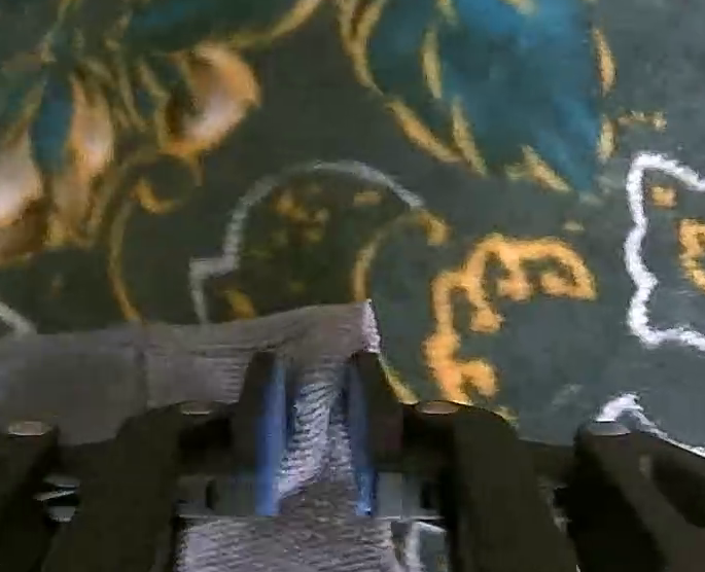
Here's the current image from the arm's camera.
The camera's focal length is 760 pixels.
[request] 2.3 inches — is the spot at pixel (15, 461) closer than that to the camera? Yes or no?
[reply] no
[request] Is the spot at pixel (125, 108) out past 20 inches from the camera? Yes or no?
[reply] no
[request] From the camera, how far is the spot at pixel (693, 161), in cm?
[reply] 18.3 centimetres
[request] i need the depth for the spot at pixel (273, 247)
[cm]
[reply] 20.4 centimetres
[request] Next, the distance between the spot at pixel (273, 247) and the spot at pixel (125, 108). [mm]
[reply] 70 millimetres
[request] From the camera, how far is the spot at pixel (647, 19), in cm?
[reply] 19.5 centimetres
